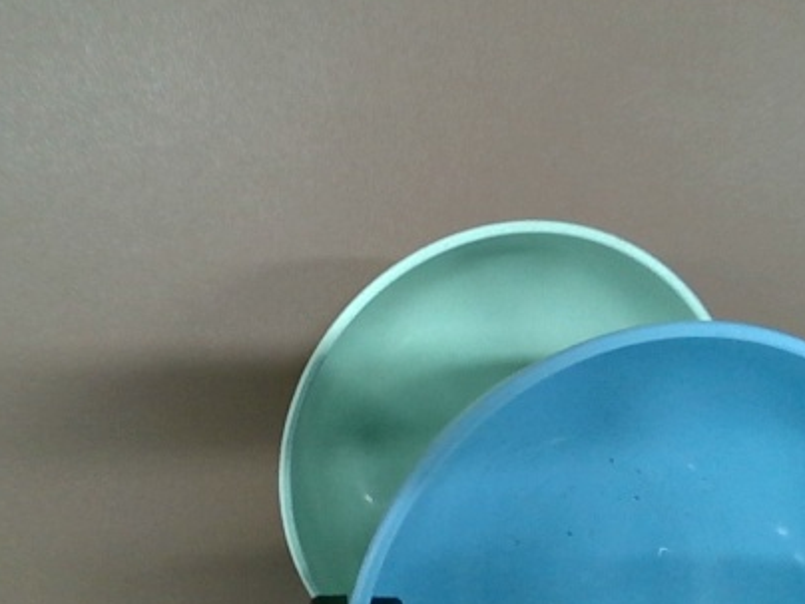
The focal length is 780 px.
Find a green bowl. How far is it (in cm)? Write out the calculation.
Position in the image: (429, 389)
Edges: (279, 498), (620, 239)
Apparent size = √((620 - 279)² + (498 - 239)²) = 428 px
Physical size ≈ 12.3 cm
Distance from the camera = focal length × physical size / apparent size = 780 × 12.3 / 428 = 22.4 cm
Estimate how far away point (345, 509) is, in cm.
24.3
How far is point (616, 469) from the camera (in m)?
0.174
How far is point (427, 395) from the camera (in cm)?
24.7
